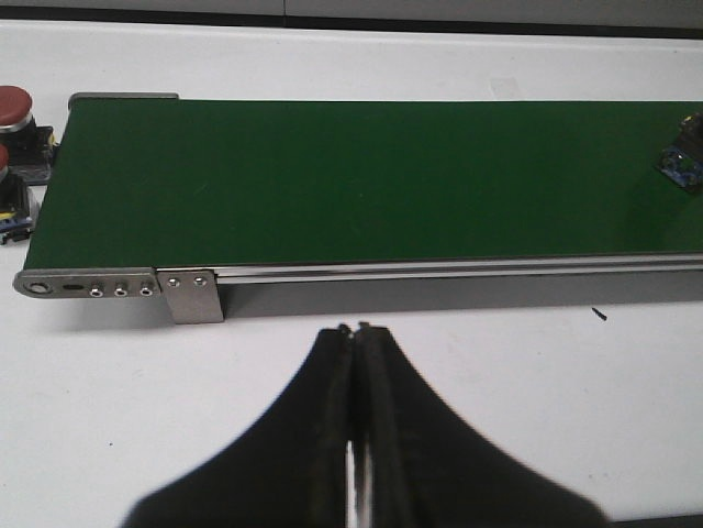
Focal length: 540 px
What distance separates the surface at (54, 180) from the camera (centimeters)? 35.5 cm
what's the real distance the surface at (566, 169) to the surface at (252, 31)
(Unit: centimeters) 35.9 cm
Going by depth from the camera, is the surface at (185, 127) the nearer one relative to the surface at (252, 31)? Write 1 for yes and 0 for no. 1
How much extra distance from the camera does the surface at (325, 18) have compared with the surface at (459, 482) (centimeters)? 52.7 cm
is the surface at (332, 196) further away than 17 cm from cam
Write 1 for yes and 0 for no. 1
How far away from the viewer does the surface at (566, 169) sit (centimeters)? 40.2 cm
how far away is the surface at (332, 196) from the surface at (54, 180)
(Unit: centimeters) 18.2 cm
